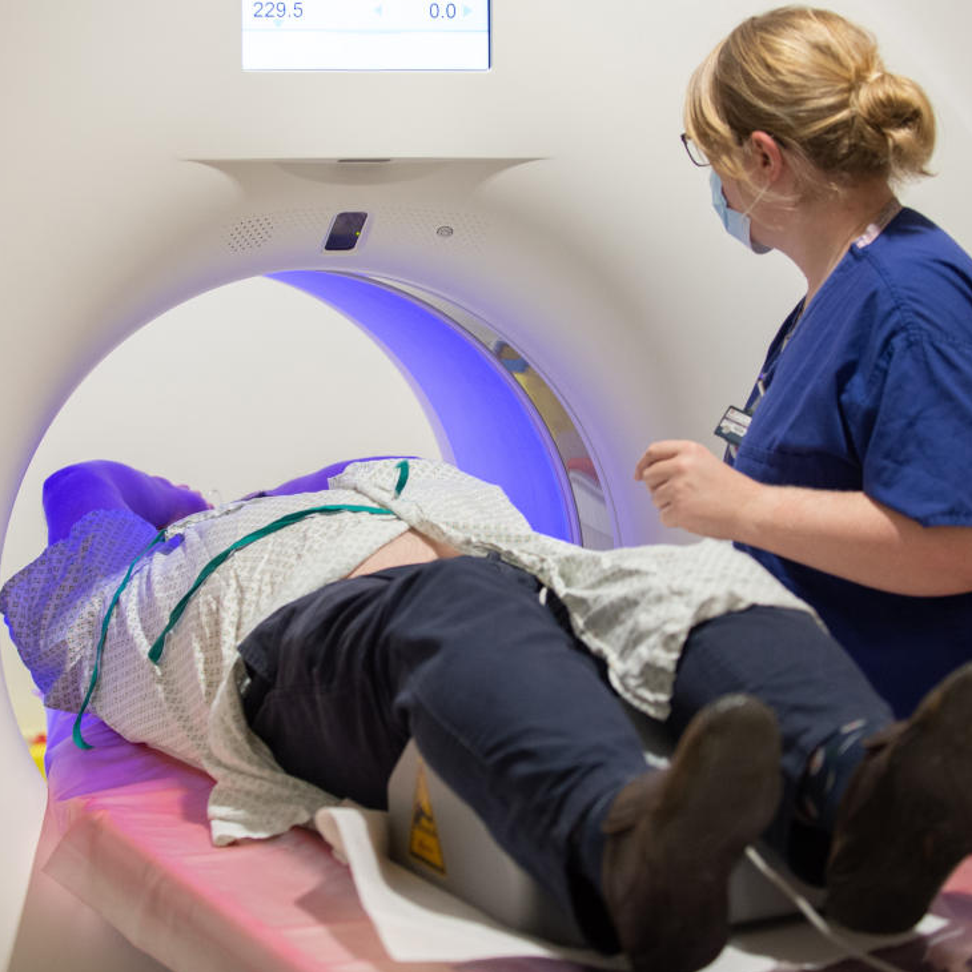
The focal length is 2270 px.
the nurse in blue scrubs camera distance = 2.17 m.
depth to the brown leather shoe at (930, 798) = 1.78 m.
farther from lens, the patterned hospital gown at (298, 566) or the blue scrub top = The patterned hospital gown.
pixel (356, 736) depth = 2.24 m.
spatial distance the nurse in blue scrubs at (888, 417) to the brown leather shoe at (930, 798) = 0.49 m.
